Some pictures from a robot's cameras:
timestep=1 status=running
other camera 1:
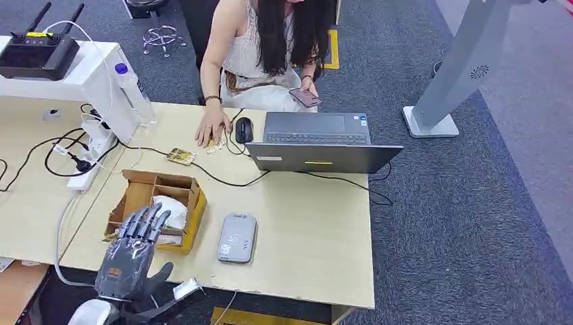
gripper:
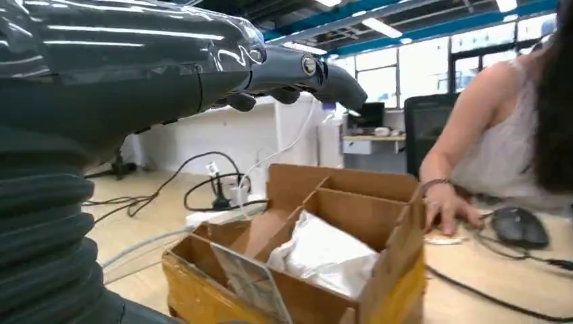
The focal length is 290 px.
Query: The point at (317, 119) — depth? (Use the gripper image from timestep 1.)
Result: From the lens, the point at (317, 119) is about 589 mm away.
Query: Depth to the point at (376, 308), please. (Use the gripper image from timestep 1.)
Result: Looking through the camera, the point at (376, 308) is about 167 mm away.
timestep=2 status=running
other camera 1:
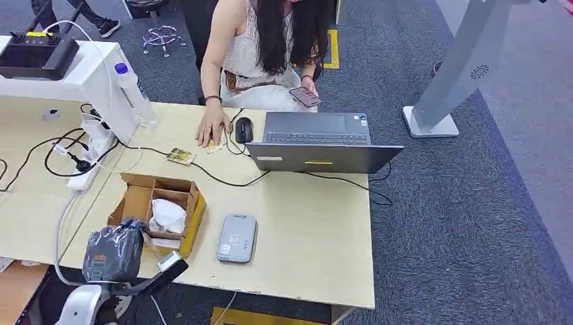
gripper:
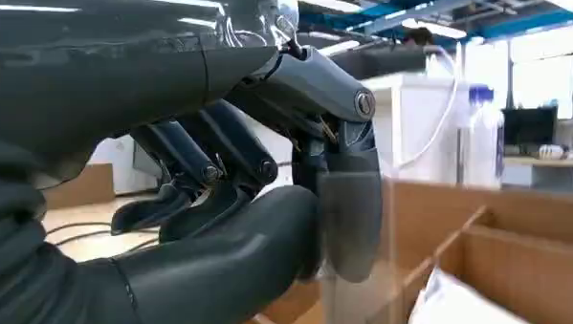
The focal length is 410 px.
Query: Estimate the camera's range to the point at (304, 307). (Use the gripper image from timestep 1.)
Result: The distance from the camera to the point at (304, 307) is 176 mm.
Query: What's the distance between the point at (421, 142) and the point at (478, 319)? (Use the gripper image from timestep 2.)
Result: The point at (478, 319) lies at a distance from the point at (421, 142) of about 354 mm.
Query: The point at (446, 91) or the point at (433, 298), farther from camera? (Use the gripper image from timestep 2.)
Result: Between the point at (446, 91) and the point at (433, 298), the one lying at greater depth is the point at (446, 91).
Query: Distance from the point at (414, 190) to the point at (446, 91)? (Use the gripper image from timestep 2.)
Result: In the real scene, the point at (446, 91) and the point at (414, 190) are separated by 285 mm, point to point.
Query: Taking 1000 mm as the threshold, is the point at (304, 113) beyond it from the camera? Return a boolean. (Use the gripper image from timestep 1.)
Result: false
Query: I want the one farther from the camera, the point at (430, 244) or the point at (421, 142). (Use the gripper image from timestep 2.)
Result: Seen from the camera, of the point at (430, 244) and the point at (421, 142) the further one is the point at (421, 142).
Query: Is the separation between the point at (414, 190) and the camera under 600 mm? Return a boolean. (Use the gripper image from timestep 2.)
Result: true
